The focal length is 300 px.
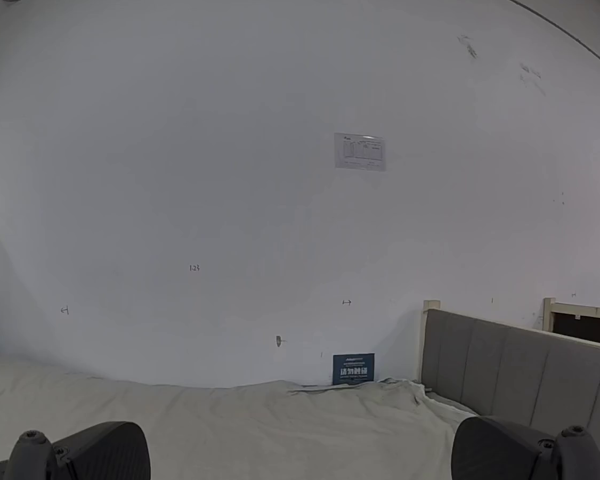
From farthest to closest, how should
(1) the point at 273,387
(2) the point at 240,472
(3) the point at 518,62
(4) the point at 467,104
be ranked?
1. (3) the point at 518,62
2. (4) the point at 467,104
3. (1) the point at 273,387
4. (2) the point at 240,472

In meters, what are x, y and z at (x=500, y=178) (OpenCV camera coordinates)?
(1.017, -0.342, 1.324)

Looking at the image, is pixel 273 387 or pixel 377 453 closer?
pixel 377 453

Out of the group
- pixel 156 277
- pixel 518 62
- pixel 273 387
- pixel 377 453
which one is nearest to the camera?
pixel 377 453

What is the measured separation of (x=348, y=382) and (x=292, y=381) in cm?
23.4

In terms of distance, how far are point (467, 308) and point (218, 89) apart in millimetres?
1499

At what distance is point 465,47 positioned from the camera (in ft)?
4.621

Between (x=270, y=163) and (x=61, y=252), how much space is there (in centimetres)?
102.6

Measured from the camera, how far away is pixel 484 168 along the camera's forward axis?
51.94 inches

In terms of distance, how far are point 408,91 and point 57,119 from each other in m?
1.762

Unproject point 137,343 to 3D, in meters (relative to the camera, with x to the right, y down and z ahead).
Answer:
(-0.677, 0.411, 1.084)

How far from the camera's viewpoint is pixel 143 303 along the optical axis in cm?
111.0

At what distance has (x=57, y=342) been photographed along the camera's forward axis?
1.044 m

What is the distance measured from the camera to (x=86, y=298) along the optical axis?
1.087 metres

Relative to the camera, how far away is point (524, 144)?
4.496 ft

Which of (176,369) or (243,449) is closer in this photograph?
(243,449)

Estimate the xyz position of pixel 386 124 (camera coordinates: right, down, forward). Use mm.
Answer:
(384, -531, 1287)

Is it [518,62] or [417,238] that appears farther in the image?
[518,62]

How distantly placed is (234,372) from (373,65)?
1532 millimetres

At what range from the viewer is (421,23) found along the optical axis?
1397mm

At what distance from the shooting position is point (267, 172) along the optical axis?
121.6 centimetres

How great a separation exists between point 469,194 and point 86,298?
1801 mm

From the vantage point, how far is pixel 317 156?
124.2cm
